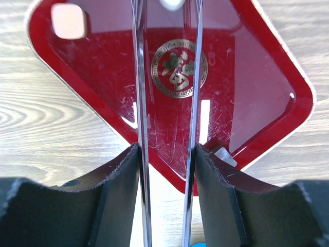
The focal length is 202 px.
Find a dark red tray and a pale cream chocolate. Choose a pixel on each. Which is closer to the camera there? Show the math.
Dark red tray: at (247, 103), depth ≈ 19.9 cm
Pale cream chocolate: at (68, 20), depth ≈ 16.6 cm
Depths: 16.6 < 19.9
Answer: pale cream chocolate
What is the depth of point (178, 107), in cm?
20.0
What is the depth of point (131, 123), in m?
0.203
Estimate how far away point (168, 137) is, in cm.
20.9
